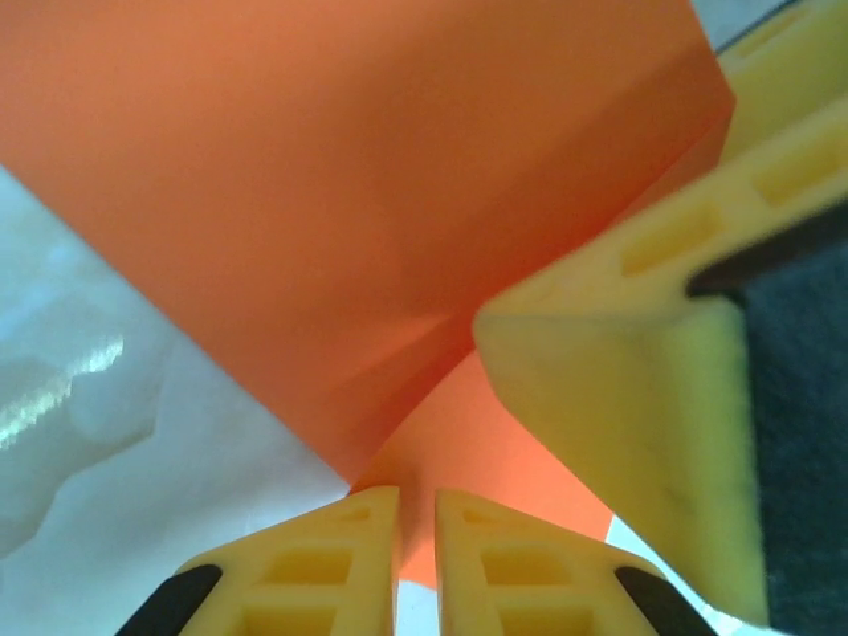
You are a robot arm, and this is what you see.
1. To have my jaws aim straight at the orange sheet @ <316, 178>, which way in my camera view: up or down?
Up.
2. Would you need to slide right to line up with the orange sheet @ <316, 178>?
No.
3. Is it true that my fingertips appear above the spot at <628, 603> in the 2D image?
Yes.
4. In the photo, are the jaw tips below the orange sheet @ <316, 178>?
Yes.
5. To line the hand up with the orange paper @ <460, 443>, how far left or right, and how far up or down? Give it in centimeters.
Right by 0.8 cm, up by 0.5 cm.
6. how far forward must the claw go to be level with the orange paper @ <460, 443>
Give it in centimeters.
1.3 cm.
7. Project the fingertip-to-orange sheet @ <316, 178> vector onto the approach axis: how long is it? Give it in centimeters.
3.1 cm.
